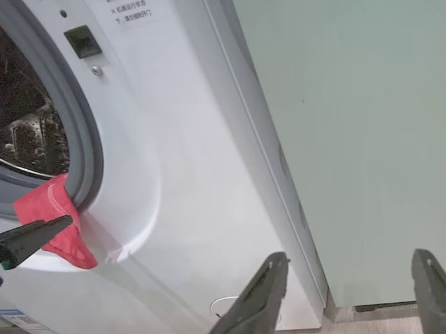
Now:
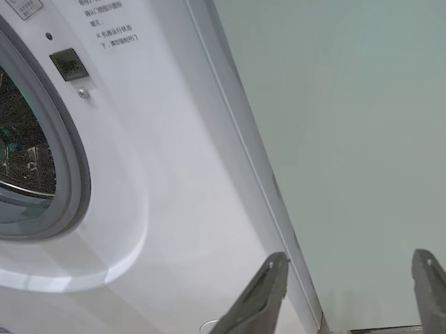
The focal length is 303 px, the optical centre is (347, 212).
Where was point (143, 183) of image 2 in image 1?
[156, 159]
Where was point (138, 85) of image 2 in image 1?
[152, 60]
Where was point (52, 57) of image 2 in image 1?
[66, 34]
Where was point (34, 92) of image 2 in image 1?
[48, 70]
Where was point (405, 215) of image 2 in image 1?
[410, 189]
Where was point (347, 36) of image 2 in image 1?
[354, 9]
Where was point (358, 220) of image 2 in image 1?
[364, 195]
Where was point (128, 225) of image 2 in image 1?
[141, 203]
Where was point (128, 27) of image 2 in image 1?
[143, 2]
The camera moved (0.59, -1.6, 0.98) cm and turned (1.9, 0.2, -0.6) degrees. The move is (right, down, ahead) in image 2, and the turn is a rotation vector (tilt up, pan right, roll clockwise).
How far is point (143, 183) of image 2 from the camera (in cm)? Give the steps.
Match in image 1: (156, 159)
Lens distortion: small
Without the rotation = (156, 159) rotated by (-1.9, -0.2, 0.6) degrees = (156, 167)
Disparity in y = 167 - 183 = -16 px
Pixels from centre = 167 - 212 = -45 px
Depth = (focal length * move down - pixels from centre * move ahead) / disparity = (303 * (-1.6) - (-45) * 0.98) / (-16) = (-484.8 - (-44.1)) / (-16) = -440.7 / (-16) = 27.5 cm
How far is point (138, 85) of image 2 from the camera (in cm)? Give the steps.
Match in image 1: (152, 60)
Lens distortion: too large to triangulate
Depth: about 22.2 cm
